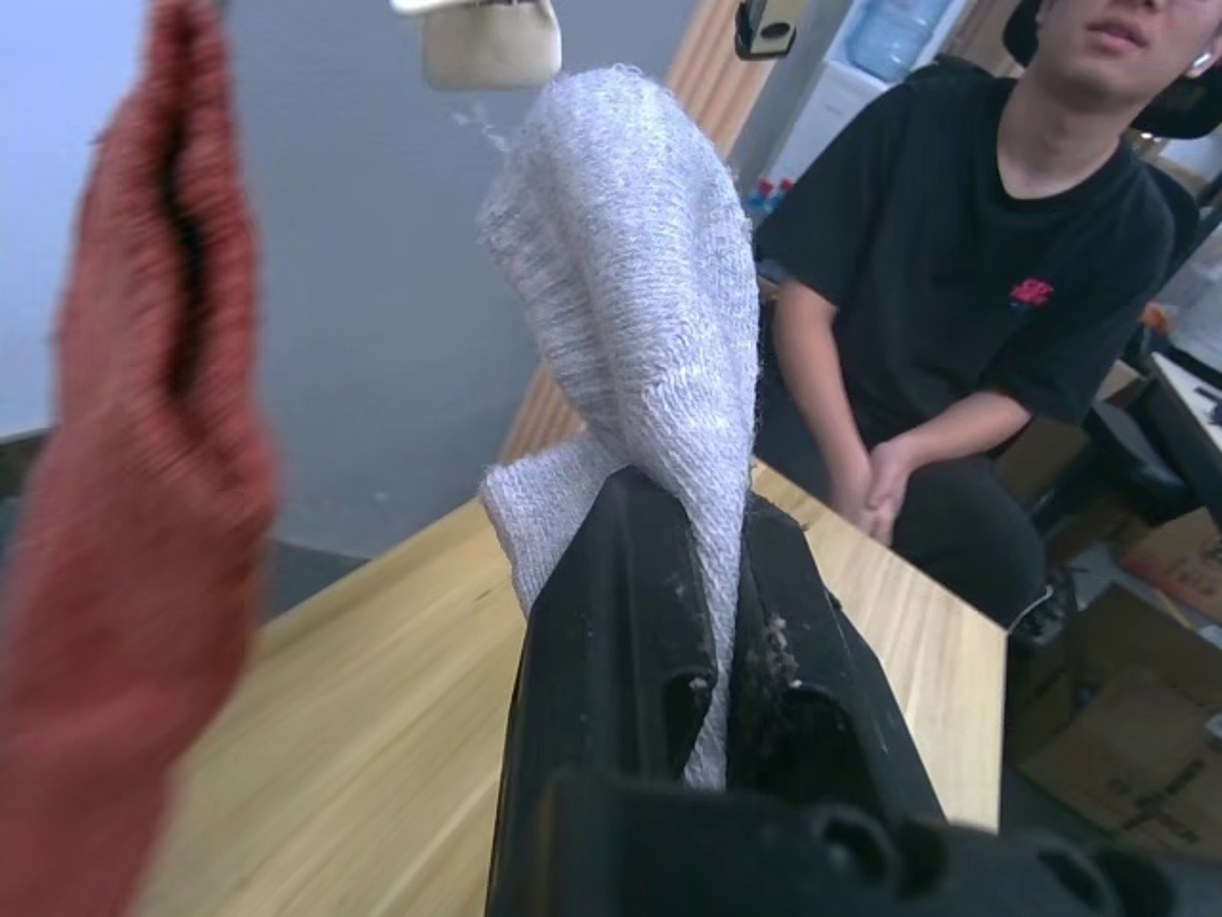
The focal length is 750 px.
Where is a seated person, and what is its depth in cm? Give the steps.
Location: (974, 247)
Edges: (790, 191), (1137, 321)
Span in the image = √((1137 - 790)² + (321 - 191)²) = 371 px
True span ≈ 44.6 cm
Distance = focal length · true span / span in the image = 750 · 44.6 / 371 = 90.2 cm
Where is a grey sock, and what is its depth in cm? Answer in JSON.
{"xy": [623, 287], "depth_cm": 8.1}
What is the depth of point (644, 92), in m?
0.089
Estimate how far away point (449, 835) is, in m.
0.260
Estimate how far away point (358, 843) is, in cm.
25.2
